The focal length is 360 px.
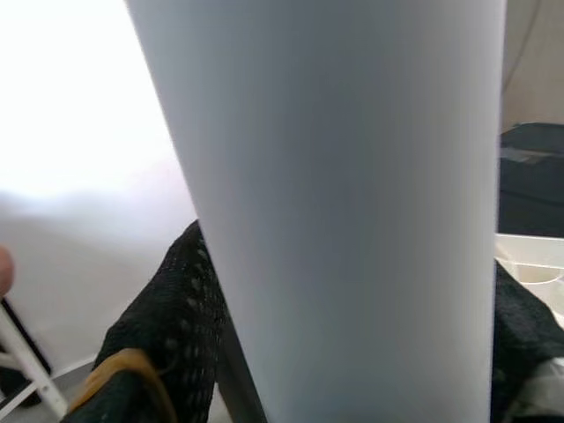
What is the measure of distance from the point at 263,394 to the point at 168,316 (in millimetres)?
23

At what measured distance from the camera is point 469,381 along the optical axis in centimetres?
5.8

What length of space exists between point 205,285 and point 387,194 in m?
0.040

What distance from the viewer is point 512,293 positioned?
0.065 m

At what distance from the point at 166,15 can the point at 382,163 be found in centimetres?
3.5

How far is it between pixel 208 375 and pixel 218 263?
2.6cm

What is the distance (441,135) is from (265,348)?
0.043 m

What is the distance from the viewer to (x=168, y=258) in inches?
2.83

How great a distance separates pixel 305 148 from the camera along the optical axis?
0.154 feet

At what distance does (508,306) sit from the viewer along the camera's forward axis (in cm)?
6.3

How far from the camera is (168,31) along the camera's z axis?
47 millimetres

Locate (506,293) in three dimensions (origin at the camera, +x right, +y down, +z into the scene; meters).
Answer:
(0.041, 0.016, 0.066)

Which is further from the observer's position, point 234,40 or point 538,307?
point 538,307

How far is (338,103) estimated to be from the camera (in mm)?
44

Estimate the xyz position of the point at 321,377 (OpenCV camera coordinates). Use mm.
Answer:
(6, 28, 57)

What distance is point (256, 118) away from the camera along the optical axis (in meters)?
0.047

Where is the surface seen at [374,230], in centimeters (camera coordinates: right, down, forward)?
(1.3, 0.3, 5.1)

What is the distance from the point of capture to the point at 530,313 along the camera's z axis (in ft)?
0.200

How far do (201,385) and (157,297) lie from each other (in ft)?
0.063
